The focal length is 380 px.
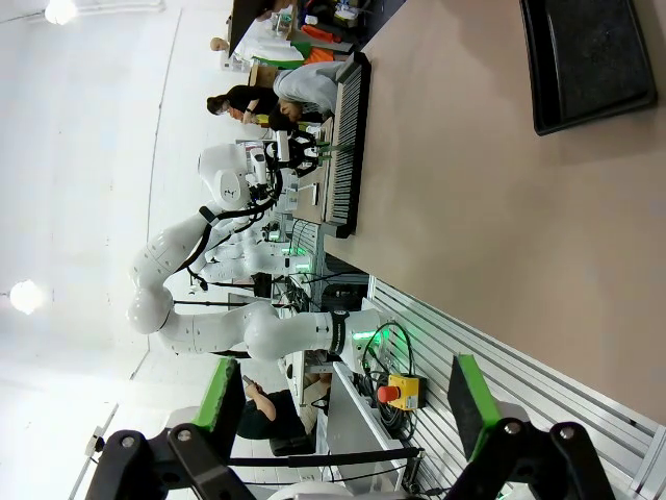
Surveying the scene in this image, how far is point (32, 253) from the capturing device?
14.277ft

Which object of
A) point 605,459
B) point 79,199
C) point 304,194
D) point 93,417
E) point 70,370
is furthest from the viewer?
point 79,199

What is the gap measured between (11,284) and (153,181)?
3.02m

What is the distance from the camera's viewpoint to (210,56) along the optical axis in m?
4.44

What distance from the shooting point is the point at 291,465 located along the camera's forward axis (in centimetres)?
64.9

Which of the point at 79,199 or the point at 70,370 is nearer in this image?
the point at 70,370

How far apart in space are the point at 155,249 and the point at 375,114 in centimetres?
65.7

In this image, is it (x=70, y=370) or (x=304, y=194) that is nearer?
(x=304, y=194)

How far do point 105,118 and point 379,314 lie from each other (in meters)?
5.08

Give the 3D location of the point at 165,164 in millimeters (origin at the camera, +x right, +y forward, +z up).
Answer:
(-2294, 4629, 1295)

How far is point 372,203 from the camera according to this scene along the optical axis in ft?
2.69

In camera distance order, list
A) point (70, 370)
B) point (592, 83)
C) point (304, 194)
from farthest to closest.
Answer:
point (70, 370)
point (304, 194)
point (592, 83)

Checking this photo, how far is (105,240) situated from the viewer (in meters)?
4.64

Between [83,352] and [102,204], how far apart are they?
7.223 ft

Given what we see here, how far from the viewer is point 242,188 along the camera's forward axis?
92.6 cm

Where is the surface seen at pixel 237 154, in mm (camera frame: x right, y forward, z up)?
(-248, 910, 267)

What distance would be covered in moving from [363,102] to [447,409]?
0.74 m

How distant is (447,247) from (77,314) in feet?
19.41

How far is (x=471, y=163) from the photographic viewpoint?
1.491ft

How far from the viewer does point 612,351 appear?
0.773ft

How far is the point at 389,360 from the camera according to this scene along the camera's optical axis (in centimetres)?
100.9

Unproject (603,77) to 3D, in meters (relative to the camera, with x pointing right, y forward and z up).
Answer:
(0.228, 0.231, 0.154)

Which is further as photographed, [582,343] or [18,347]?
[18,347]
